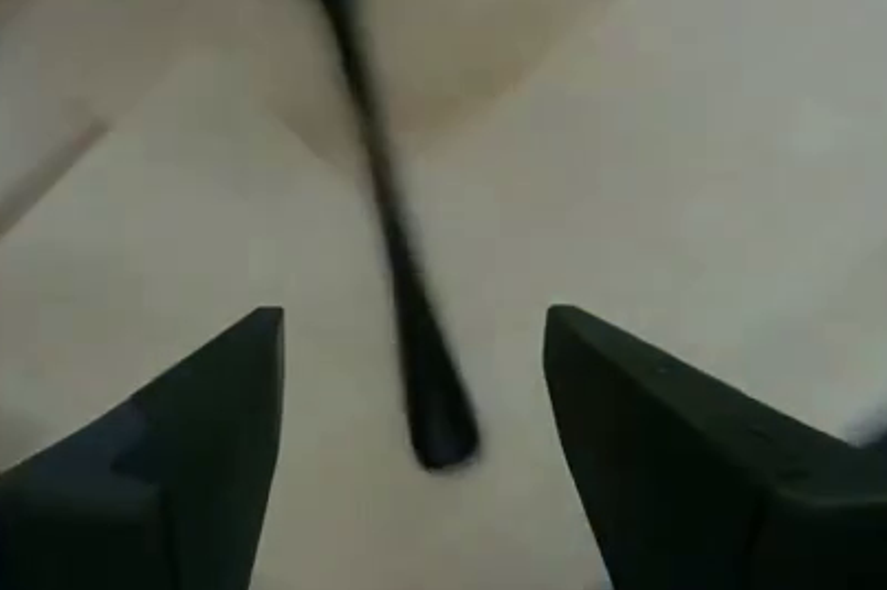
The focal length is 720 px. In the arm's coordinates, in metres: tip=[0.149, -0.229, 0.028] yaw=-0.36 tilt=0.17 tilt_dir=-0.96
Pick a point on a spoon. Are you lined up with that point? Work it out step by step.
Spoon: pixel (359, 78)
Going straight down, the gripper lands at: (380, 222)
Gap right in the picture ≈ -0.004 m
Gap up in the picture ≈ 0.031 m
Picture right, in the arm's axes = (cos(yaw), sin(yaw)) = (cos(-0.36), sin(-0.36)) = (0.936, -0.352)
Picture up, in the arm's axes = (-sin(yaw), cos(yaw)) = (0.352, 0.936)
Move = gap right × picture right + gap up × picture up = -0.004 × (0.936, -0.352) + 0.031 × (0.352, 0.936) = (0.007, 0.030) m
Goal = tip + move = (0.149, -0.229) + (0.007, 0.030) = (0.156, -0.199) m
Distance to move = √(0.007² + 0.030²) = 0.031 m
Lined up (within 0.02 m)? 0.031 ≥ 0.02, so no
